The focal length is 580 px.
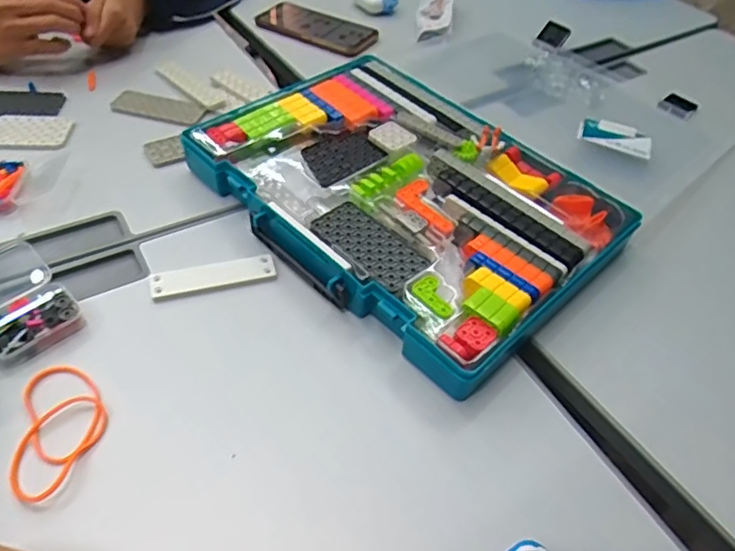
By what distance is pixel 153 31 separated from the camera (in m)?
0.771

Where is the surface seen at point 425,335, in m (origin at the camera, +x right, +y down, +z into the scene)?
(0.042, 0.044, 0.421)

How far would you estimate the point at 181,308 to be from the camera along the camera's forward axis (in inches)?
18.22

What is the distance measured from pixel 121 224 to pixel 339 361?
9.63 inches

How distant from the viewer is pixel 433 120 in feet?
1.983

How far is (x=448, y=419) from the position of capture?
429 millimetres

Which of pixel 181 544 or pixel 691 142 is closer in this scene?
pixel 181 544

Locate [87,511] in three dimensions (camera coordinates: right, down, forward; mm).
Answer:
(-172, 145, 359)

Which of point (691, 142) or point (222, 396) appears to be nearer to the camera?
point (222, 396)

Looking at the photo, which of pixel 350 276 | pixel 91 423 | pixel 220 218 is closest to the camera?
pixel 91 423

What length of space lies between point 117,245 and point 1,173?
140 mm

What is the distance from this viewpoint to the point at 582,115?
2.253ft

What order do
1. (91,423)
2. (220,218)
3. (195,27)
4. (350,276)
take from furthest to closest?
(195,27)
(220,218)
(350,276)
(91,423)

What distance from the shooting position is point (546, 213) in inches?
20.85

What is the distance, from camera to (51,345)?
1.426 ft

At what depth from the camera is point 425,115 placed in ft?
1.985

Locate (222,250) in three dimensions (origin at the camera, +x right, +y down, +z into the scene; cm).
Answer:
(-12.9, -2.2, 51.8)

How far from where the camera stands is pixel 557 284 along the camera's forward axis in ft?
1.543

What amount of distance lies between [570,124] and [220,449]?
536 mm

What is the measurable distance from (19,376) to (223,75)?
16.54 inches

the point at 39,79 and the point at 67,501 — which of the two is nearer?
the point at 67,501

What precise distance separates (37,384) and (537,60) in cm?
66.7

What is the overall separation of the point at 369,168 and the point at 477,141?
0.365 ft
